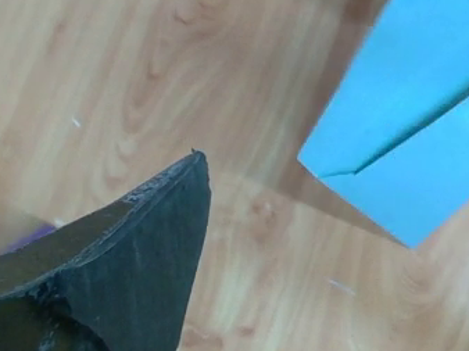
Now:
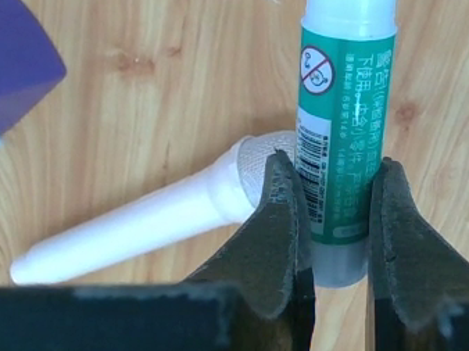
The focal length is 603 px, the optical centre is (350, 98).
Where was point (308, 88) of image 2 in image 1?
moved
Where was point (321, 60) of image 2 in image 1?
moved
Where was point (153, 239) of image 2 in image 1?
out of view
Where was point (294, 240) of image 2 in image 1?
on the gripper
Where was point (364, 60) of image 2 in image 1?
moved
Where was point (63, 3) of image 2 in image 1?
hidden
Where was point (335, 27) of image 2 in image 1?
moved
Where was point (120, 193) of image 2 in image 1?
out of view
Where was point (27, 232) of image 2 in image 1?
out of view
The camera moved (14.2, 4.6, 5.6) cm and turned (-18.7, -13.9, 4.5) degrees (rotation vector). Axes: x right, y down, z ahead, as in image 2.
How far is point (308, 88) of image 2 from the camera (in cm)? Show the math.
Same point in image 1: it moved, so can't triangulate
Estimated depth ~ 11.8 cm
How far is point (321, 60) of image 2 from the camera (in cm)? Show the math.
Same point in image 1: it moved, so can't triangulate
Estimated depth ~ 11.4 cm
